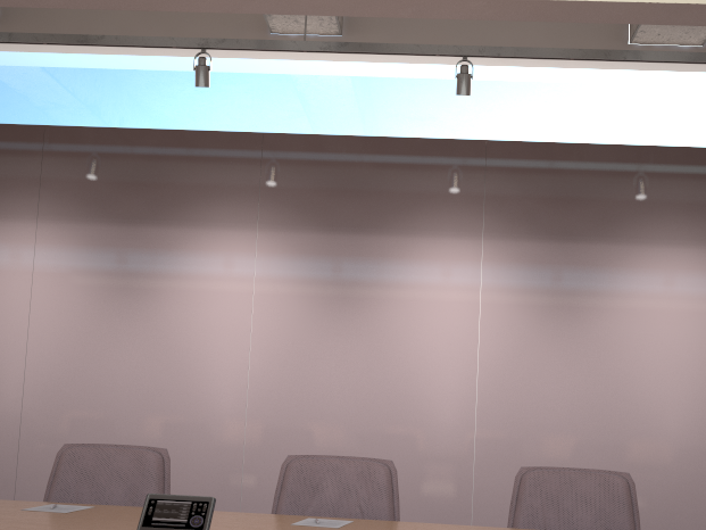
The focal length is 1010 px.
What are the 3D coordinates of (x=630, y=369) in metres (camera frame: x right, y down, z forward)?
(1.86, 0.70, 6.68)

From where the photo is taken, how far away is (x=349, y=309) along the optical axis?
22.6 ft

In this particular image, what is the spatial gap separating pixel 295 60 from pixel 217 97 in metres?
0.63

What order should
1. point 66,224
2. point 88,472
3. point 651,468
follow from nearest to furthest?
point 88,472 < point 651,468 < point 66,224

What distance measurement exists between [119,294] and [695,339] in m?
3.93

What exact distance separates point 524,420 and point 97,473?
3320 millimetres

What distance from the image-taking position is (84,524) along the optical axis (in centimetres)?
317

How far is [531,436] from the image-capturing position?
21.9ft

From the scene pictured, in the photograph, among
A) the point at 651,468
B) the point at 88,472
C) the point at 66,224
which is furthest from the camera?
the point at 66,224

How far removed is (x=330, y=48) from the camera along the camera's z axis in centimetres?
582

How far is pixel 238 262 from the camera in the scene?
7.00 meters

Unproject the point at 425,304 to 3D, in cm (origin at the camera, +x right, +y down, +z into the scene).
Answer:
(50, 27, 685)

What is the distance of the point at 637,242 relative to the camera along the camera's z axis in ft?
22.3

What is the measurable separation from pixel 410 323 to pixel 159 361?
1.74 m

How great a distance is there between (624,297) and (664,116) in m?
1.43

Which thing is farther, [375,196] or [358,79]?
[358,79]

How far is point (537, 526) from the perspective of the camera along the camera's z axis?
399cm

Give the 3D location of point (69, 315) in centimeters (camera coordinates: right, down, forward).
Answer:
(-196, 35, 704)

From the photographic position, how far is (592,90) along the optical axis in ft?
24.0

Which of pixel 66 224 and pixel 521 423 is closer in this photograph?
pixel 521 423

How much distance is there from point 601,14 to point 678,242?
2395 millimetres

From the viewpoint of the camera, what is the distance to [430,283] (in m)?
6.87
